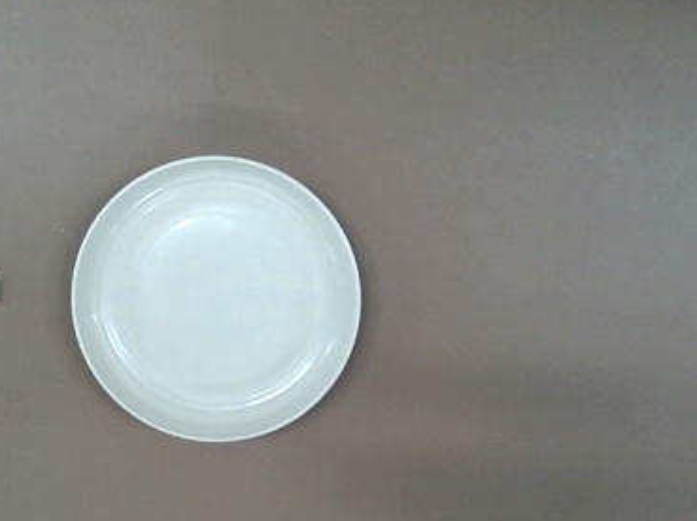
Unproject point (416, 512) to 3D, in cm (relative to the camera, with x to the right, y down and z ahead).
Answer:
(5.0, 19.0, 54.5)

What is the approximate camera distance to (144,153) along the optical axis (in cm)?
50.4

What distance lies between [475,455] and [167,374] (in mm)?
235

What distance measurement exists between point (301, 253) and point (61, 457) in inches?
9.24

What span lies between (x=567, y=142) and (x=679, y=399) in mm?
207

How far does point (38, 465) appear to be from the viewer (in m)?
0.51

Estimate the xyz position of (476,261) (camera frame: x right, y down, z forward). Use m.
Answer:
(0.090, 0.002, 0.535)

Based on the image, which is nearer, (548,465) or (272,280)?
(272,280)

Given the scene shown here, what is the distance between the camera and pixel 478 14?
52.1cm

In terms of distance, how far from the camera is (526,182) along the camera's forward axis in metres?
0.53

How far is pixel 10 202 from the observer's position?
1.631ft

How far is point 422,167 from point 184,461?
0.27 metres

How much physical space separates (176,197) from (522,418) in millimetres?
297

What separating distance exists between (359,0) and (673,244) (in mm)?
280

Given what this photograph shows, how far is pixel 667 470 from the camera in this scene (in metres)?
0.56

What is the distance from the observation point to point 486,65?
1.720 feet

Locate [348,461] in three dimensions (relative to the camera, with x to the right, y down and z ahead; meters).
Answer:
(-0.001, 0.150, 0.537)

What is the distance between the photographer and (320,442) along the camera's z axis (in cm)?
53.4

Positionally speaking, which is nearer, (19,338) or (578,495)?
(19,338)

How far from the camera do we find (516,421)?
54.8 centimetres
